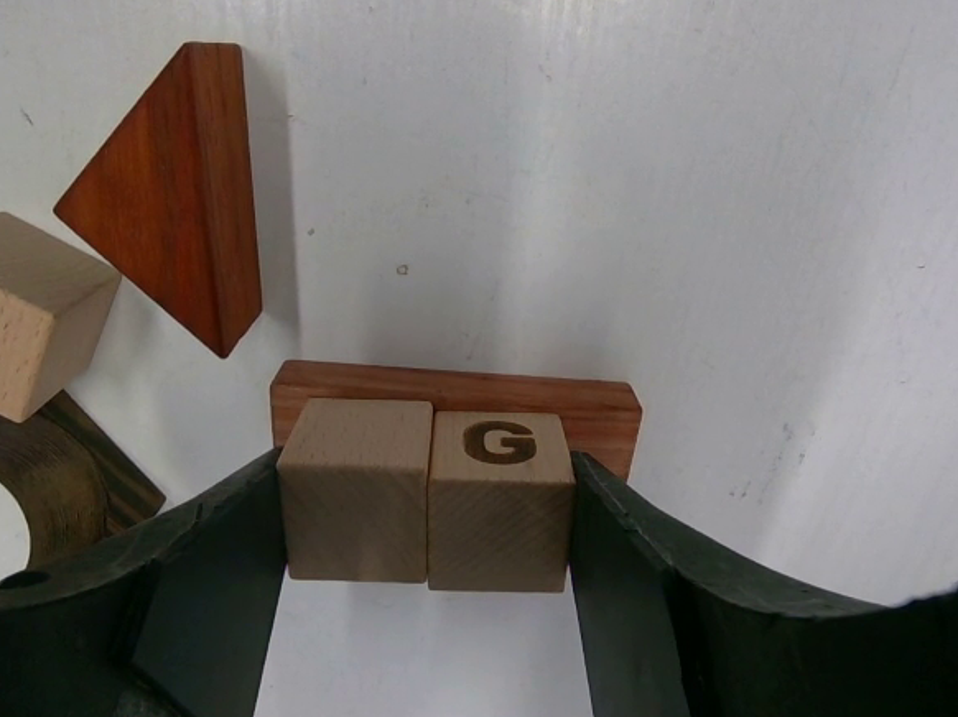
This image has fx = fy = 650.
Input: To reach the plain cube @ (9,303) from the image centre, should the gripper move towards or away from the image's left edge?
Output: towards
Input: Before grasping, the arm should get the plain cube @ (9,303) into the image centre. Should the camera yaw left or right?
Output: left
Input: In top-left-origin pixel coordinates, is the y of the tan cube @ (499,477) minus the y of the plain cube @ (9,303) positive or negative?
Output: positive
